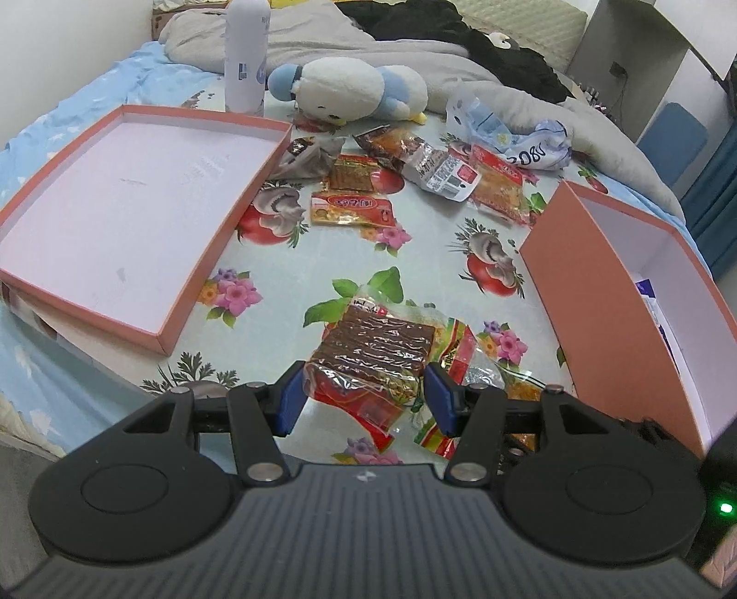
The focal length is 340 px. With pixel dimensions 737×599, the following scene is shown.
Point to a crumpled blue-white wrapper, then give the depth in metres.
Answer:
(511, 138), 0.589 metres

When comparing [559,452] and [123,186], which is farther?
[123,186]

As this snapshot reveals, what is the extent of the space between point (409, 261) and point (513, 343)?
0.138 metres

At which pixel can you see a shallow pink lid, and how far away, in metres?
(120,221), 0.301 metres

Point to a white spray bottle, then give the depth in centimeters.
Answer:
[244, 51], 35.1 centimeters

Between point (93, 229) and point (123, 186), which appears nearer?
point (93, 229)

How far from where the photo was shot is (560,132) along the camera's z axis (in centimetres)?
55.4

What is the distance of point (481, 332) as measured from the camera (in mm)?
323

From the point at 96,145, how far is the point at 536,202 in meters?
0.722

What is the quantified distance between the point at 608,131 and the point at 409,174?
0.824m

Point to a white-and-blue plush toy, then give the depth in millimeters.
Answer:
[355,90], 441 millimeters

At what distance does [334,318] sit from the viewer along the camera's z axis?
29.7cm

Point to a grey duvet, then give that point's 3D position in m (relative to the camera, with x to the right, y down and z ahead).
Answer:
(528,101), at (0.378, -0.446, 0.668)

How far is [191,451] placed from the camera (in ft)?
0.197

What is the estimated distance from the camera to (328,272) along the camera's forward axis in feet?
1.076

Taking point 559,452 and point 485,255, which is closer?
point 559,452

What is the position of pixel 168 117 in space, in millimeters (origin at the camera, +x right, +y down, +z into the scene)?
(-313, -267, 423)

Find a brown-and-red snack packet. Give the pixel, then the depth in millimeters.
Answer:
(373, 355), 161 millimeters

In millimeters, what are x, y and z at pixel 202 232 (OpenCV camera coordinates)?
(-169, -57, 318)

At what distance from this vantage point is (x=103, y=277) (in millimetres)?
258

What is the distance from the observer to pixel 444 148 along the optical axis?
21.47 inches

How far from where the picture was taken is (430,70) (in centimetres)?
59.2

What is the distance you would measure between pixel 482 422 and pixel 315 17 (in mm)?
1085
